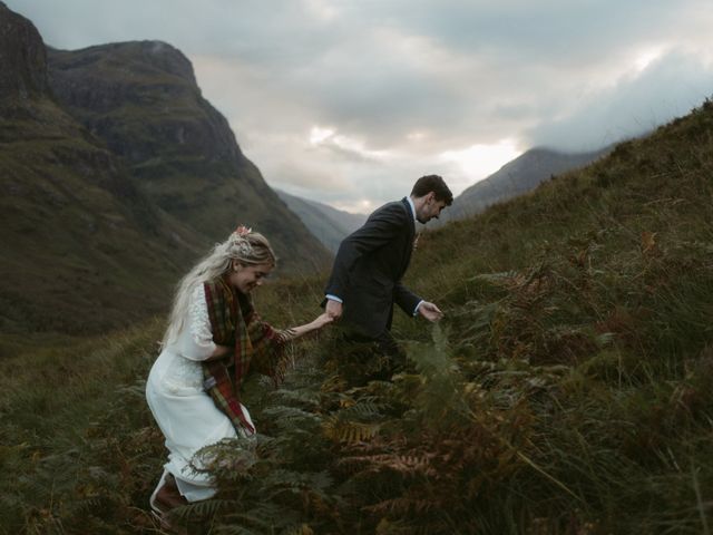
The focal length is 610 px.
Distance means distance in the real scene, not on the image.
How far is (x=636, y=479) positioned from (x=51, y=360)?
548 inches

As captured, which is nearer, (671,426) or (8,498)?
(671,426)

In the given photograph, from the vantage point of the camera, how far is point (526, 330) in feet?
15.0

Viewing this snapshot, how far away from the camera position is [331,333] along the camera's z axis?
6152 mm

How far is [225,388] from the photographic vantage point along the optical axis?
4.18 m

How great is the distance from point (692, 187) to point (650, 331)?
14.1 ft

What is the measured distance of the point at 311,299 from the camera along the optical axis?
10219 mm

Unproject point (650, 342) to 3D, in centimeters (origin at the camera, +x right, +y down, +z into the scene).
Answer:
(182, 47, 376)

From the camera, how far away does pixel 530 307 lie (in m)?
4.83

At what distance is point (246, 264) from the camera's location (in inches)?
170

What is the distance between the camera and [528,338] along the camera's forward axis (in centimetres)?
461

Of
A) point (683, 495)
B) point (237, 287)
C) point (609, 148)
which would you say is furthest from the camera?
point (609, 148)

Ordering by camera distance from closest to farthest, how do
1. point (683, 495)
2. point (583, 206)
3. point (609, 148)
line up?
point (683, 495) → point (583, 206) → point (609, 148)

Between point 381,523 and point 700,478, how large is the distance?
135 centimetres

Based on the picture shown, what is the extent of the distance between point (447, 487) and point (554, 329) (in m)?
1.91

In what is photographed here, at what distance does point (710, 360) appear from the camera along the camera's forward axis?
118 inches

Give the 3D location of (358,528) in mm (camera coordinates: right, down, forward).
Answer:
(8, 1290, 2988)

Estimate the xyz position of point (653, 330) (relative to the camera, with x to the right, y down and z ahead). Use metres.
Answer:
(1.87, 0.40, 3.82)

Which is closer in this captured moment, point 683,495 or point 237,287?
point 683,495

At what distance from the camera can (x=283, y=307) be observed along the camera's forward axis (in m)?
9.88

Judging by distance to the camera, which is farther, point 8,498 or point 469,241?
point 469,241

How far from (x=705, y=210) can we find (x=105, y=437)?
6.14 meters

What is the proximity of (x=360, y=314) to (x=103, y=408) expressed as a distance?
3951mm
